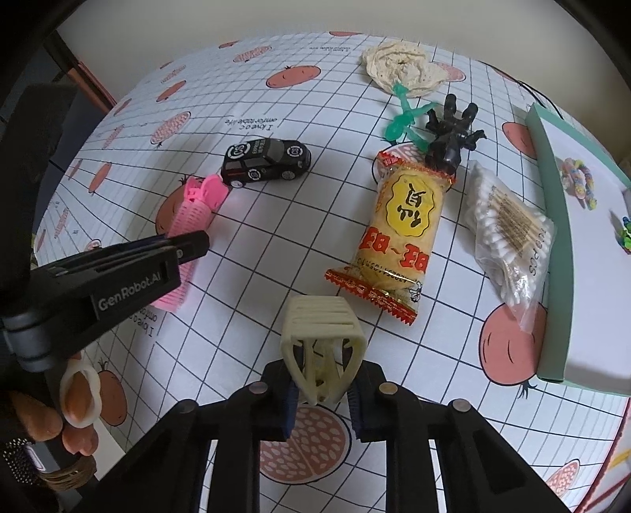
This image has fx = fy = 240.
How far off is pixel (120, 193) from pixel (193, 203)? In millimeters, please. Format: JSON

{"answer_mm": 198}

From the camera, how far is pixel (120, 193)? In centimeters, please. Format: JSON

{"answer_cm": 23}

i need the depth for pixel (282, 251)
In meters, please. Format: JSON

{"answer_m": 0.16}

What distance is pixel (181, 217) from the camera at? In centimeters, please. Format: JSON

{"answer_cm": 15}

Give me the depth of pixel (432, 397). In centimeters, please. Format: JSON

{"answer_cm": 12}

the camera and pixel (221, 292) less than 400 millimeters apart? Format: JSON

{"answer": true}

